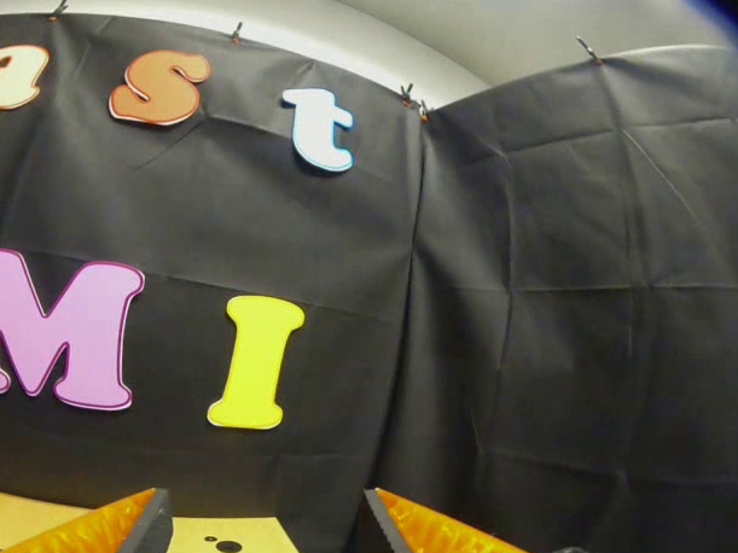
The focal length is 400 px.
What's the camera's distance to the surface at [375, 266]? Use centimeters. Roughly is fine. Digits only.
90
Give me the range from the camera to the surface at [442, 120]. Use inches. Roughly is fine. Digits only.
41
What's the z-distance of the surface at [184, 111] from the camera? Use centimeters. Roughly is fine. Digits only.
69
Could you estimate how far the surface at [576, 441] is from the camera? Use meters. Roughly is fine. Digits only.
0.59
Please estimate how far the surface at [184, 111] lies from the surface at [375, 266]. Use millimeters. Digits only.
580
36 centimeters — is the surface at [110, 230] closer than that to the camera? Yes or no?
no
